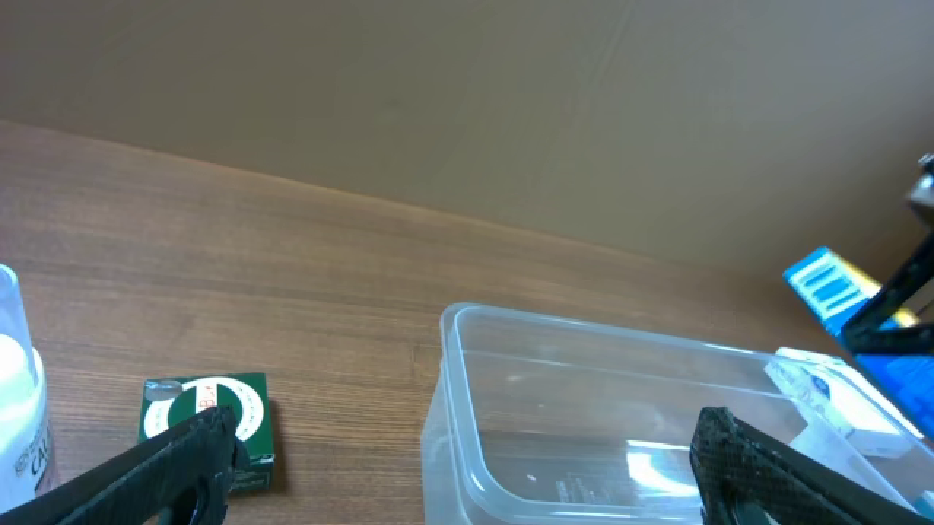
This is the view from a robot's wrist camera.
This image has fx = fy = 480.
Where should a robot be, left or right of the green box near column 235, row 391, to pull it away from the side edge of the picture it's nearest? Right.
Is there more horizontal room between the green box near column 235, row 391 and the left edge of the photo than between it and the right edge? No.
